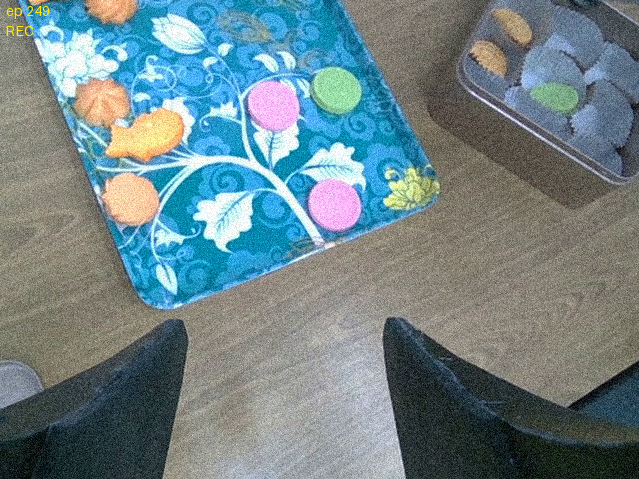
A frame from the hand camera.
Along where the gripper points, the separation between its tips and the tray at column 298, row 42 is 36cm.
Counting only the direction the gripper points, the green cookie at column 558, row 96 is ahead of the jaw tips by 34cm.
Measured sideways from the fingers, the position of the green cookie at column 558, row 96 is 26cm to the right.
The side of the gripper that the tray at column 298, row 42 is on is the right.
